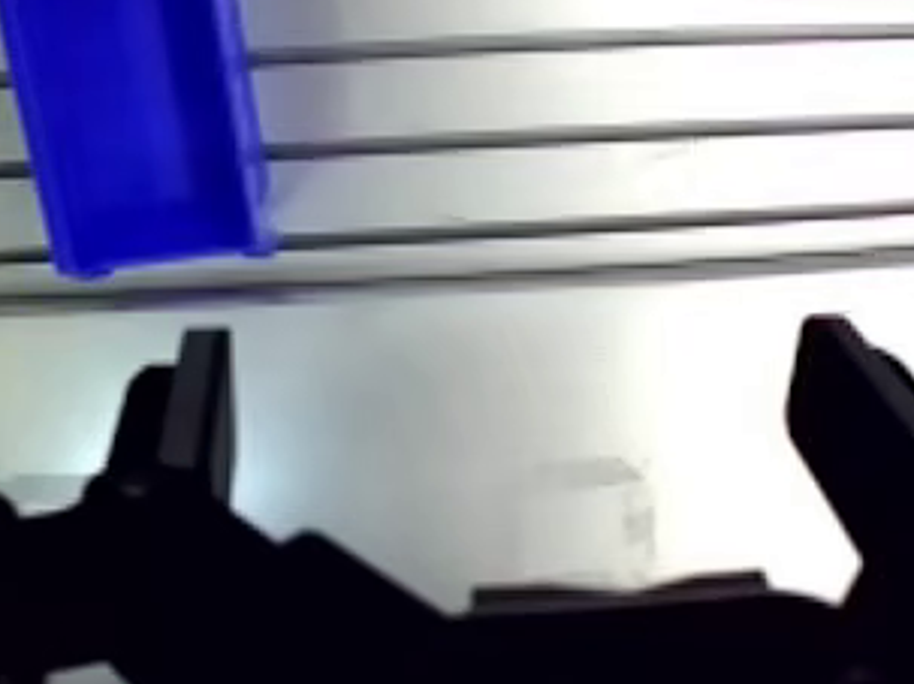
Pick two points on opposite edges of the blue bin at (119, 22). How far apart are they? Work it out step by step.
Actual size ≈ 10.7 cm
Opposite edges: (27, 129), (249, 88)
Size in pixels = sqrt((249 - 27)^2 + (129 - 88)^2) = 226 px
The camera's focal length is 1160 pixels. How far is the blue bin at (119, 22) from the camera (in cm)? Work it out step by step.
Distance = focal length * actual size / size in pixels = 1160 * 10.7 / 226 = 54.9 cm
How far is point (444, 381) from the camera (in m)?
0.62
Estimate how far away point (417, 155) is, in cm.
59.8
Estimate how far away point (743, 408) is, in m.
0.62
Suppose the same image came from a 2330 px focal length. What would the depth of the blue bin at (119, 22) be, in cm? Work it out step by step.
Distance = focal length * actual size / size in pixels = 2330 * 10.7 / 226 = 110.3 cm
